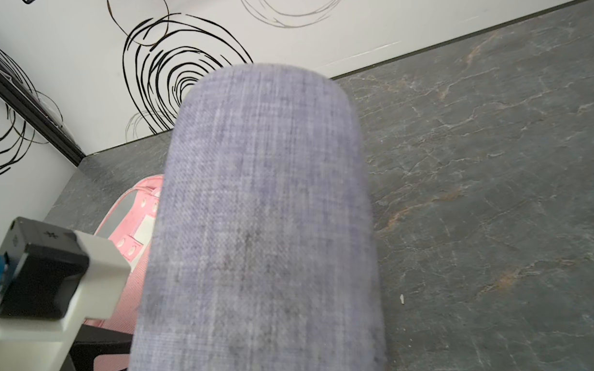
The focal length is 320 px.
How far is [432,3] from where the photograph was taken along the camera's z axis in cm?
55.0

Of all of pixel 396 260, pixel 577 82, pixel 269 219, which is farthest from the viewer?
pixel 577 82

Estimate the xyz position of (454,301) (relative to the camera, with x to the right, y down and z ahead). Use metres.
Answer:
(0.138, 0.099, 0.307)

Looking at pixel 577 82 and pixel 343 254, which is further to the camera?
pixel 577 82

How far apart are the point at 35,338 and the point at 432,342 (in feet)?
0.960

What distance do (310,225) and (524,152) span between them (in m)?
0.385

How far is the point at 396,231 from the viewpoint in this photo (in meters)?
0.371

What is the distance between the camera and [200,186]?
3.20 inches

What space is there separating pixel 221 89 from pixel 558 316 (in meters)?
0.314

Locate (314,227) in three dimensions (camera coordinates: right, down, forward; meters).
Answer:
(0.004, 0.010, 0.079)

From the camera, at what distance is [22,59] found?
69.0cm

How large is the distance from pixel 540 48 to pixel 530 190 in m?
0.217

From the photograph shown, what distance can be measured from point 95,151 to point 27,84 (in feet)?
0.697

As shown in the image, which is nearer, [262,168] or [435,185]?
[262,168]

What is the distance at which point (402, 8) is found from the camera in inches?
22.01

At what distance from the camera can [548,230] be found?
1.062 ft

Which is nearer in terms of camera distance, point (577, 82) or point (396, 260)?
point (396, 260)

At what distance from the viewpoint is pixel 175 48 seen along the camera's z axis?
0.642 metres

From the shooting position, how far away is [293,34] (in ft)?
1.977

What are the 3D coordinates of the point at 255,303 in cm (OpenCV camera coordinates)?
(-0.9, 2.4, 6.7)

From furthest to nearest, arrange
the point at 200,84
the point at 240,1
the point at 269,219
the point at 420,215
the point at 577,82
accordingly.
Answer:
the point at 240,1, the point at 577,82, the point at 420,215, the point at 200,84, the point at 269,219

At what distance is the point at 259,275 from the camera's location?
7.0 cm

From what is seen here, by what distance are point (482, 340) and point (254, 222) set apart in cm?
28.3
